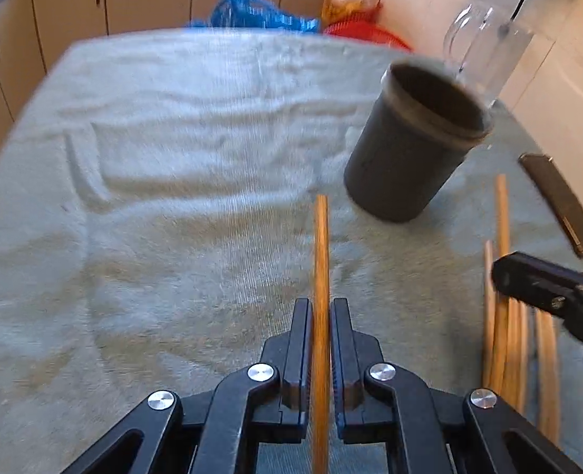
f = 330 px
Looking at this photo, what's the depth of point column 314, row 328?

11cm

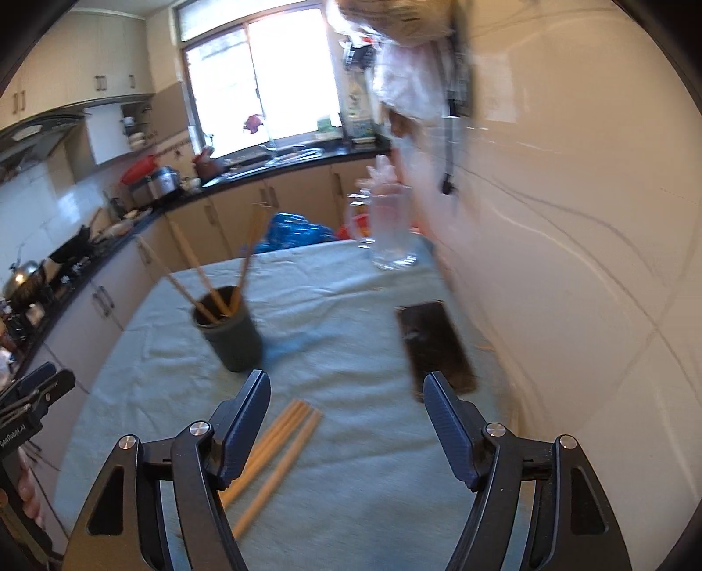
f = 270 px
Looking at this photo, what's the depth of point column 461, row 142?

48cm

